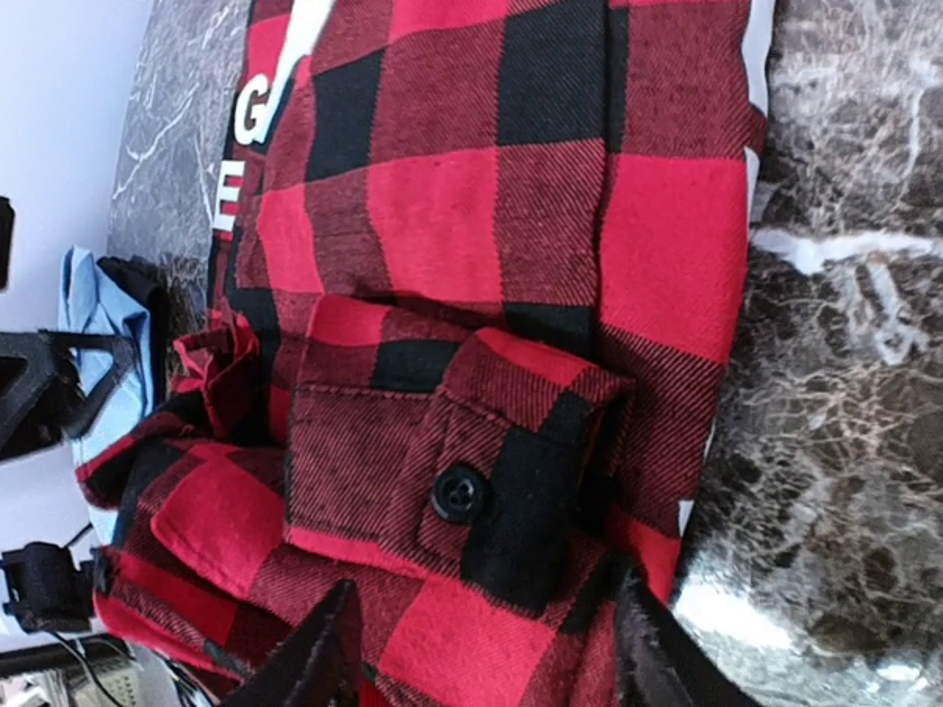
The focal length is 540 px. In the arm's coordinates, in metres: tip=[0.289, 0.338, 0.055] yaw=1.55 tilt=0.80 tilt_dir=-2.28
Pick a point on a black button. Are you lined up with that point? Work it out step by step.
Black button: at (460, 487)
Spot straight below the gripper: (514, 589)
Gap right in the image ~ -0.012 m
Gap up in the image ~ 0.021 m
Image right, in the arm's axes = (cos(yaw), sin(yaw)) = (cos(1.55), sin(1.55)) = (0.021, 1.000)
Image up, in the arm's axes = (-sin(yaw), cos(yaw)) = (-1.000, 0.021)
Move = gap right * image right + gap up * image up = -0.012 * (0.021, 1.000) + 0.021 * (-1.000, 0.021) = (-0.021, -0.012) m
Target = tip + move = (0.289, 0.338) + (-0.021, -0.012) = (0.268, 0.326) m
Distance to move = sqrt((-0.021)**2 + (-0.012)**2) = 0.024 m
Lined up (within 0.02 m)? 0.024 >= 0.02, so no
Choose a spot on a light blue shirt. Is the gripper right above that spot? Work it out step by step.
Light blue shirt: at (96, 307)
Spot straight below the gripper: (514, 589)
Gap right in the image ~ -0.380 m
Gap up in the image ~ 0.080 m
Image right, in the arm's axes = (cos(yaw), sin(yaw)) = (cos(1.55), sin(1.55)) = (0.021, 1.000)
Image up, in the arm's axes = (-sin(yaw), cos(yaw)) = (-1.000, 0.021)
Move = gap right * image right + gap up * image up = -0.380 * (0.021, 1.000) + 0.080 * (-1.000, 0.021) = (-0.088, -0.378) m
Target = tip + move = (0.289, 0.338) + (-0.088, -0.378) = (0.201, -0.040) m
Distance to move = sqrt((-0.088)**2 + (-0.378)**2) = 0.388 m
Lined up (within 0.02 m)? 0.388 >= 0.02, so no
